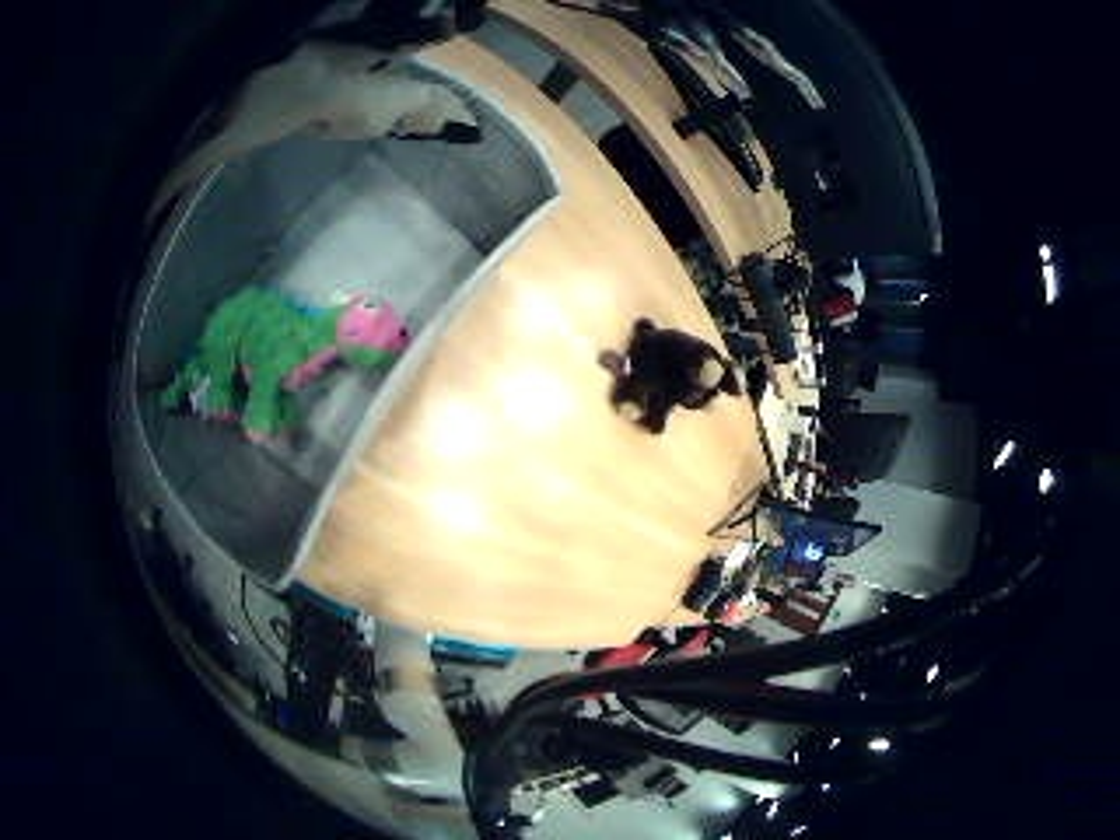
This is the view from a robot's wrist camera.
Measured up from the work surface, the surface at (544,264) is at 0 centimeters.
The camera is 31 centimeters above the work surface.
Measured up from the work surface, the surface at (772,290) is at 12 centimeters.
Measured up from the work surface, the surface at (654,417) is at 3 centimeters.
